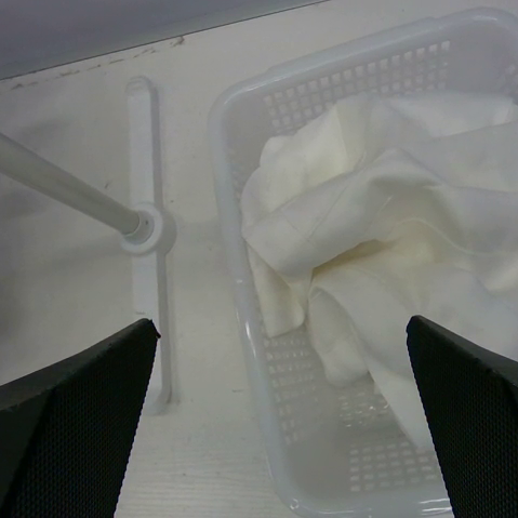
required lateral move for the basket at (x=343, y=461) = Right.
forward end effector travel left to the basket = 1.3 cm.
axial distance tip to the white cloth at (x=396, y=210) = 13.7 cm.
